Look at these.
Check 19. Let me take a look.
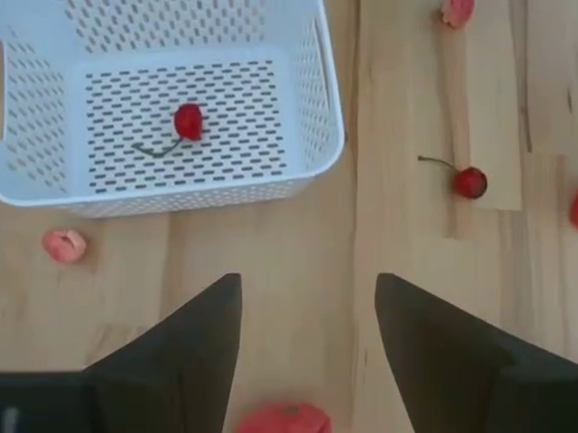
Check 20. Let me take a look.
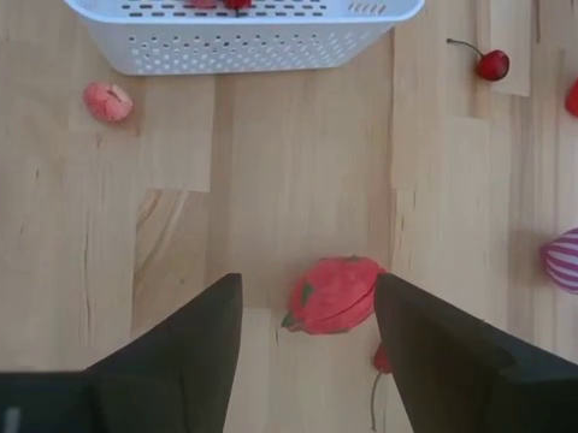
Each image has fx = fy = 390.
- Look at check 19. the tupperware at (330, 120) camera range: 0.23 meters
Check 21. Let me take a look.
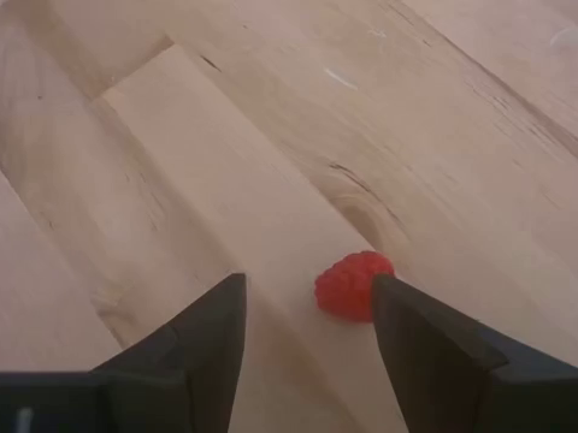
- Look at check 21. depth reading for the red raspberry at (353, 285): 0.13 meters
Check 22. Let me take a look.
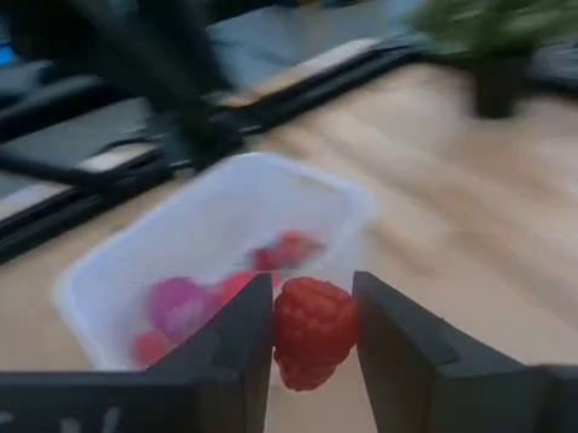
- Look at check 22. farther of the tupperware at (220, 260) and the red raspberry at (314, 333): the tupperware
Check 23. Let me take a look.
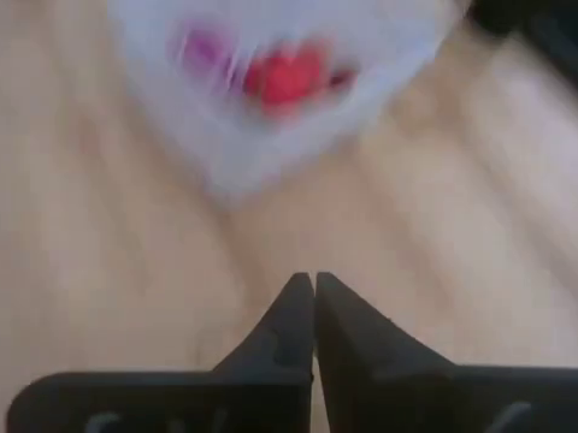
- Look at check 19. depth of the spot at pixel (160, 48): 0.30 meters
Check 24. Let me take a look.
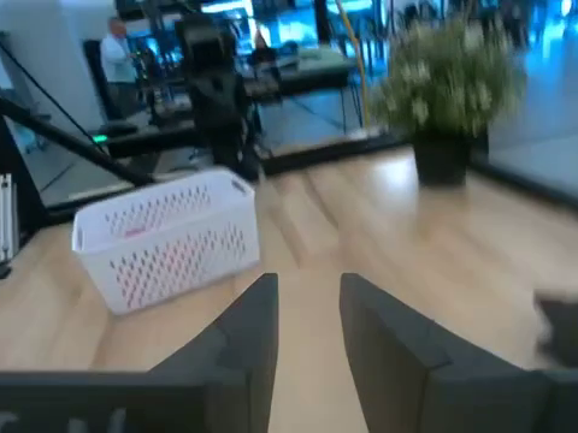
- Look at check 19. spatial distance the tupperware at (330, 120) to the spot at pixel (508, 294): 0.20 meters
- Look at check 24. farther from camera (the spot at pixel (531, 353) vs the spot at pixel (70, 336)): the spot at pixel (70, 336)
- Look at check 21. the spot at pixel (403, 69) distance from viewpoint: 0.17 meters
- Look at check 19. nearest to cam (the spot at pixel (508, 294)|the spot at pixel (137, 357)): the spot at pixel (137, 357)
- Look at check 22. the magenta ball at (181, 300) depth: 0.29 meters
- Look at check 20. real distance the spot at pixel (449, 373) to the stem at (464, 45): 0.34 meters
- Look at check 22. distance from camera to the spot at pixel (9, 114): 0.72 meters
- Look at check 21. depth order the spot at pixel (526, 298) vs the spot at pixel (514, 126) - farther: the spot at pixel (514, 126)
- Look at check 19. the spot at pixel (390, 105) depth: 0.32 meters
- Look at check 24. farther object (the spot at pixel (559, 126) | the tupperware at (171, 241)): the spot at pixel (559, 126)
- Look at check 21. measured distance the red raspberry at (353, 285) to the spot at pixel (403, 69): 0.10 meters
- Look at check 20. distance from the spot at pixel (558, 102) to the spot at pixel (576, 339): 0.21 meters
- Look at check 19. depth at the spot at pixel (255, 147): 0.30 meters
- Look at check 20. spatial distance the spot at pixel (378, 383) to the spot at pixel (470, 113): 0.23 meters
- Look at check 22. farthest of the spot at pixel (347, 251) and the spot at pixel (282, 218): the spot at pixel (282, 218)
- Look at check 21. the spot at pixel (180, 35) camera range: 0.18 meters
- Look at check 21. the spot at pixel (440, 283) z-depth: 0.14 meters
